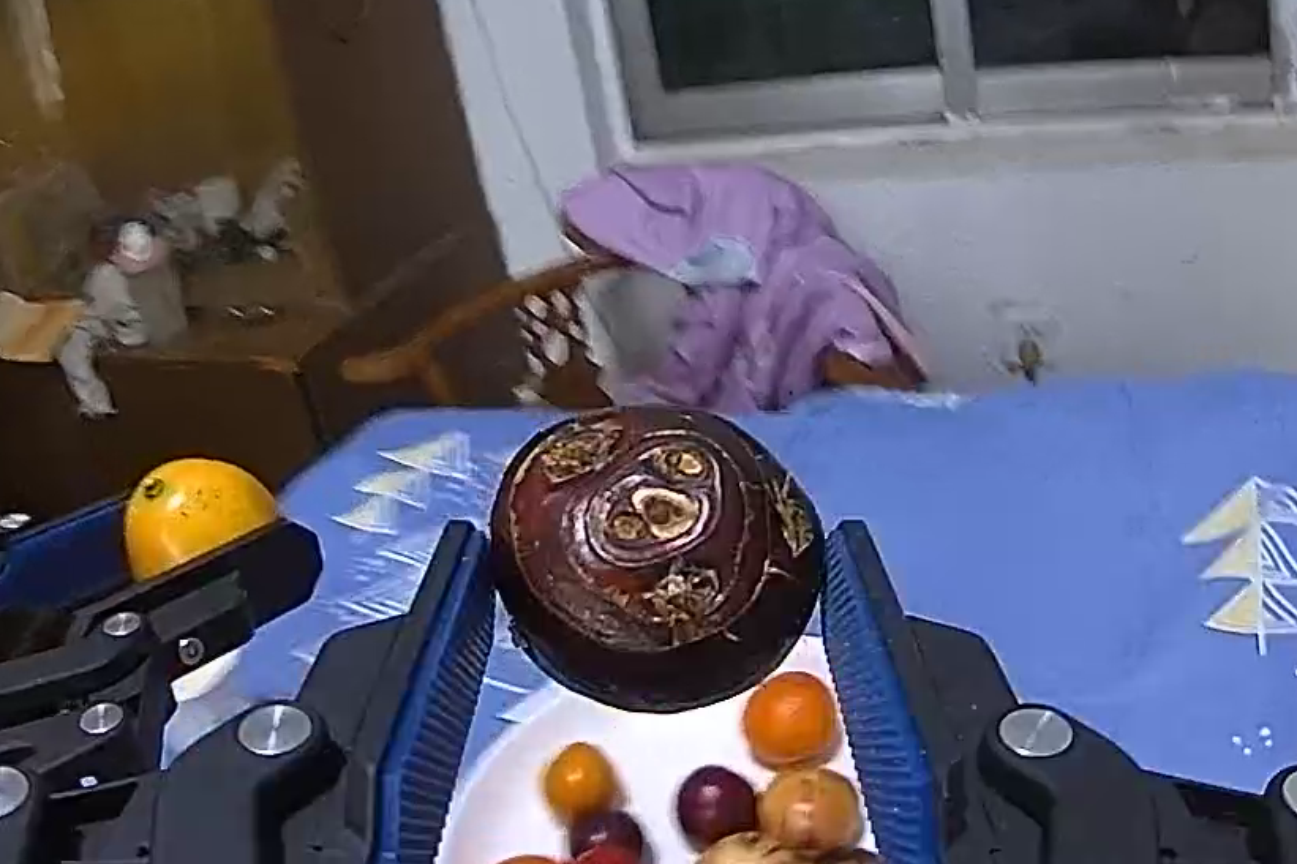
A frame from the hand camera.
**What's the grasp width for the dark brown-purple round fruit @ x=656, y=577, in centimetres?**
Something like 4.0 centimetres.

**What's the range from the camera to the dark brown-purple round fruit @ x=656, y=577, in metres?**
Close to 0.109 metres.

